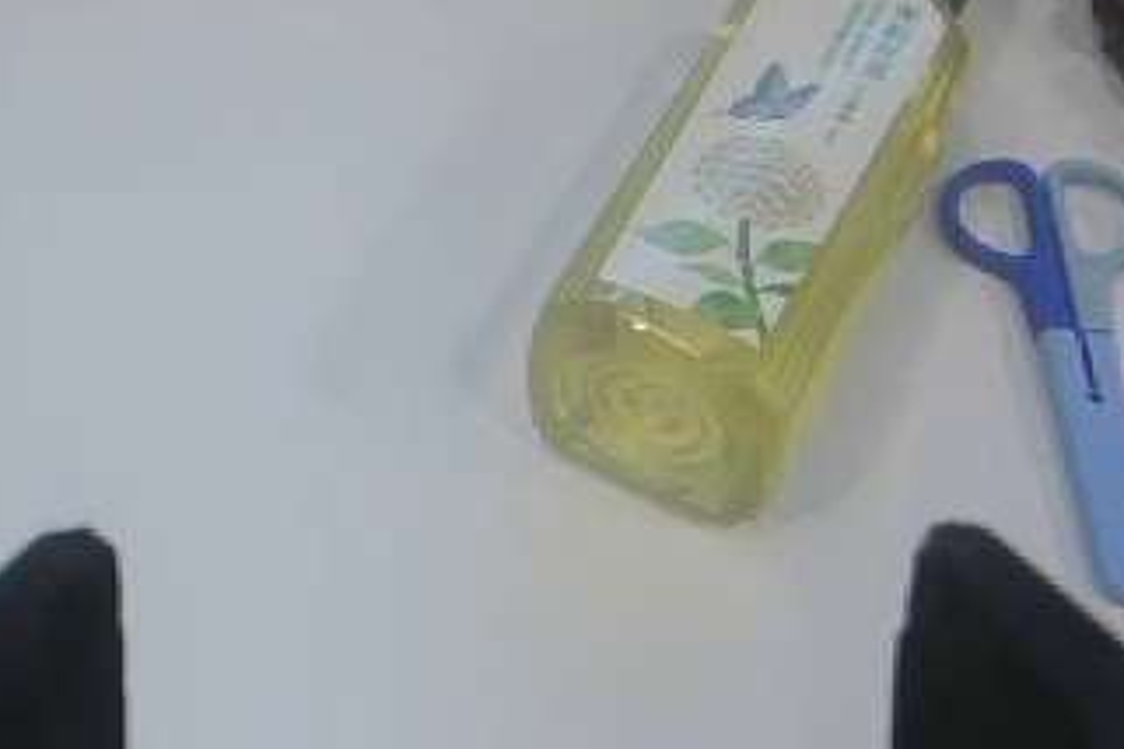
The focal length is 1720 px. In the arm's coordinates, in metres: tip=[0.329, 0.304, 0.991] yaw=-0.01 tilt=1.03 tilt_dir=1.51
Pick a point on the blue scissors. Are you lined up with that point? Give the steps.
Blue scissors: at (1066, 337)
Spot straight below the gripper: below the image
Gap right in the image ≈ 0.159 m
Gap up in the image ≈ 0.183 m
Image right, in the arm's axes = (cos(yaw), sin(yaw)) = (cos(-0.01), sin(-0.01)) = (1.000, -0.010)
Image up, in the arm's axes = (-sin(yaw), cos(yaw)) = (0.010, 1.000)
Move = gap right · image right + gap up · image up = 0.159 · (1.000, -0.010) + 0.183 · (0.010, 1.000) = (0.161, 0.181) m
Target = tip + move = (0.329, 0.304) + (0.161, 0.181) = (0.490, 0.485) m
Length of the move = √(0.161² + 0.181²) = 0.242 m
Lined up (within 0.02 m)? 0.242 ≥ 0.02, so no
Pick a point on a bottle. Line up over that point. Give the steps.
Bottle: at (768, 222)
Spot straight below the gripper: below the image
Gap right in the image ≈ 0.073 m
Gap up in the image ≈ 0.173 m
Image right, in the arm's axes = (cos(yaw), sin(yaw)) = (cos(-0.01), sin(-0.01)) = (1.000, -0.010)
Image up, in the arm's axes = (-sin(yaw), cos(yaw)) = (0.010, 1.000)
Move = gap right · image right + gap up · image up = 0.073 · (1.000, -0.010) + 0.173 · (0.010, 1.000) = (0.075, 0.172) m
Target = tip + move = (0.329, 0.304) + (0.075, 0.172) = (0.404, 0.476) m
Length of the move = √(0.075² + 0.172²) = 0.188 m
Lined up before the move (within 0.02 m)? 0.188 ≥ 0.02, so no
